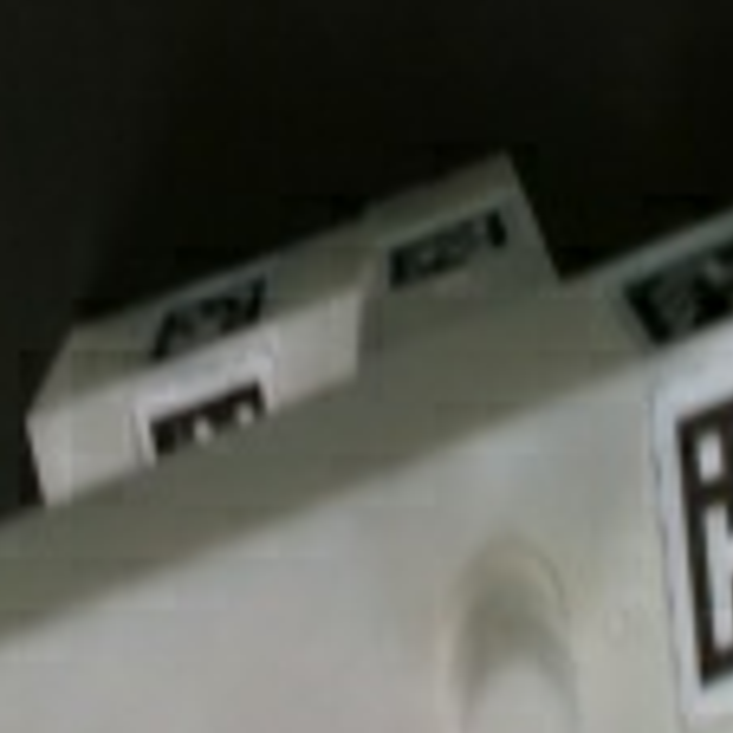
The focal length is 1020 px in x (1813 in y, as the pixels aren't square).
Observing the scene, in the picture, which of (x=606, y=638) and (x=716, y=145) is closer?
(x=606, y=638)

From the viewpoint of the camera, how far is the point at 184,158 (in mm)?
216

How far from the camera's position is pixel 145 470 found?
145mm

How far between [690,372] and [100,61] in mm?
135

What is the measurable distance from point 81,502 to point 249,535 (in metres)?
0.032

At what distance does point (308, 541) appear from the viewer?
120 millimetres

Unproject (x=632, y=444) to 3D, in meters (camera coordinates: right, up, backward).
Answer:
(0.032, -0.005, -0.120)

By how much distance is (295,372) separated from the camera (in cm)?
19.0

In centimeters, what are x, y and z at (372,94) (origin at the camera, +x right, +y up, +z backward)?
(0.2, 3.1, -21.3)

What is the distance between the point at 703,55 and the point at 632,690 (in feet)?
0.369

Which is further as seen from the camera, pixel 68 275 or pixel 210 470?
pixel 68 275

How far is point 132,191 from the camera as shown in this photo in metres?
0.217

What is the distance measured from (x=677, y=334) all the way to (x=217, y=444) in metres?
0.063

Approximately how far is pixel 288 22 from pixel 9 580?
98mm

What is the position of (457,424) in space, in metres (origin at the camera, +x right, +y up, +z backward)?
(0.011, -0.004, -0.125)

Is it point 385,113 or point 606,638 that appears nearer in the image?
point 606,638

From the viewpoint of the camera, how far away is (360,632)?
0.121m

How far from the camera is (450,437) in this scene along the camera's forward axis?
12.2 cm

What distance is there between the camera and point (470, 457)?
0.395ft

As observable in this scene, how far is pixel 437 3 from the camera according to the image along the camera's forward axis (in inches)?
8.26
